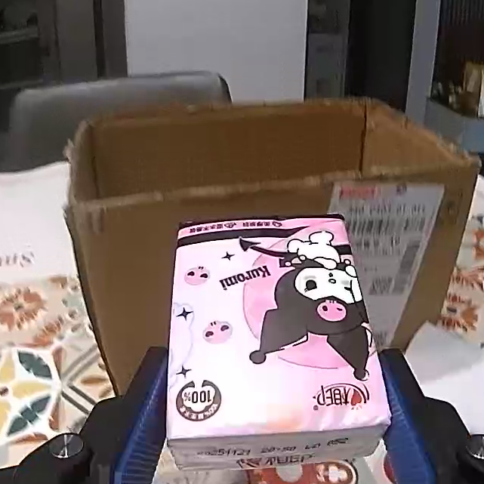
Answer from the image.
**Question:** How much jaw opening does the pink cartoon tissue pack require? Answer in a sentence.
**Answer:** For the pink cartoon tissue pack, the width is 5.0 centimeters.

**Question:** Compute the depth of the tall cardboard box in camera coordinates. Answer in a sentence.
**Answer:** The camera sees the tall cardboard box at a depth of 34.2 centimeters.

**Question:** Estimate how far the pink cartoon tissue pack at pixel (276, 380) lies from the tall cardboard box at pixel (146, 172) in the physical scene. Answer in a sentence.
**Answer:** The segment joining the tall cardboard box at pixel (146, 172) and the pink cartoon tissue pack at pixel (276, 380) has a length of 27.2 centimeters.

